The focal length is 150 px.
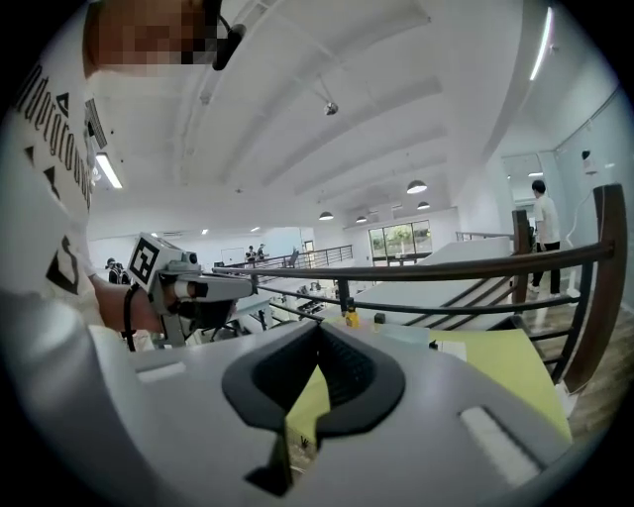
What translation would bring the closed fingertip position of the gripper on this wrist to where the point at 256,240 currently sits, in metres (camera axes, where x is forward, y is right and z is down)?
(5.764, -2.590, -0.441)

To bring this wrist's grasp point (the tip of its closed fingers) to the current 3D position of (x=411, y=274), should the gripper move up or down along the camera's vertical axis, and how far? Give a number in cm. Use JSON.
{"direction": "down", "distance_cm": 6.9}

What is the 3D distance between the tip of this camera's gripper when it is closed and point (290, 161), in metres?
4.593

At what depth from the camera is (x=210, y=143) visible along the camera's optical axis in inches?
91.50

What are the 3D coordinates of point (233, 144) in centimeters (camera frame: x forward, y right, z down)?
(262.4, -189.1, -232.3)

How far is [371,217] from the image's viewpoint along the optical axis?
6.601 metres

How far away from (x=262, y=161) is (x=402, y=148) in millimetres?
3852

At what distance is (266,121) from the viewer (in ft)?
7.427

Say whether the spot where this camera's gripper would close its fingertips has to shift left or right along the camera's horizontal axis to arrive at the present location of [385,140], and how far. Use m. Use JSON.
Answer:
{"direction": "right", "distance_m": 1.741}

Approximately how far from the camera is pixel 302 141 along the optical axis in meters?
3.140

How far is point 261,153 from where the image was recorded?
328.4cm

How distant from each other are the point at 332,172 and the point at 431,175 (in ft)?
12.556

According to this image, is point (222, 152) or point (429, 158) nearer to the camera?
point (222, 152)

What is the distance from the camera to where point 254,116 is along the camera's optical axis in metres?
2.075

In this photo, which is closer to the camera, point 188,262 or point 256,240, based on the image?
point 188,262

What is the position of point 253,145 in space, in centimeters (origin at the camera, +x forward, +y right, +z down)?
(281.7, -149.4, -236.1)

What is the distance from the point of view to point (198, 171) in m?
2.994

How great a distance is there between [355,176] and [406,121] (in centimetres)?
254.9

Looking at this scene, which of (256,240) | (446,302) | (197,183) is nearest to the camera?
(446,302)

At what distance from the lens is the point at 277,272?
1366 millimetres

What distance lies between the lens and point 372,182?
5060 mm

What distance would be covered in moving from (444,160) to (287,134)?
4.956 m

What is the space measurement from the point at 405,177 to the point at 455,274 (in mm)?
5760

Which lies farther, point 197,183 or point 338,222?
point 338,222

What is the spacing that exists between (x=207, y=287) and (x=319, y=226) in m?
6.386

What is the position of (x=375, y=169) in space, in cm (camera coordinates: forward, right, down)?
(454.5, 191.4, -270.1)

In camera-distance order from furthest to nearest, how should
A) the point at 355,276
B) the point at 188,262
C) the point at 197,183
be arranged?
the point at 197,183 > the point at 355,276 > the point at 188,262
